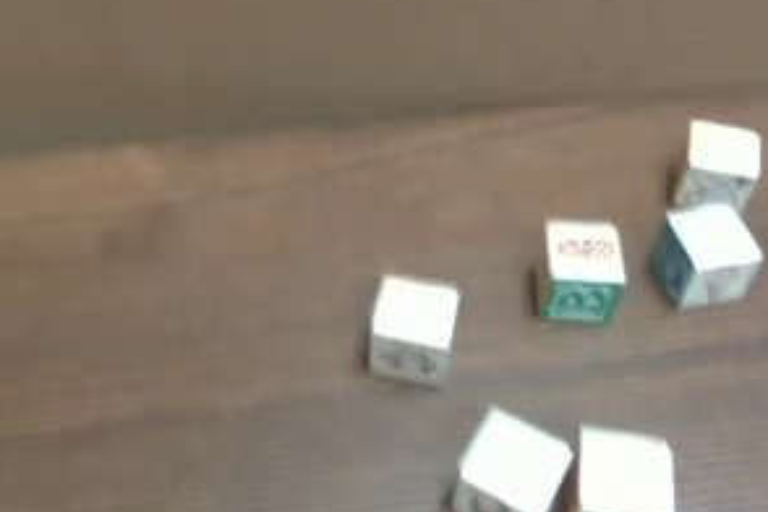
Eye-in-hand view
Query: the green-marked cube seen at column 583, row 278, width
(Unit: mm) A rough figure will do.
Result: 32 millimetres
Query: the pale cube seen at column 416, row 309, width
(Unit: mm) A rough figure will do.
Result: 30 millimetres
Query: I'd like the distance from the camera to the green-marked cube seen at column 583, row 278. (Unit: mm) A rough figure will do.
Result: 344 millimetres
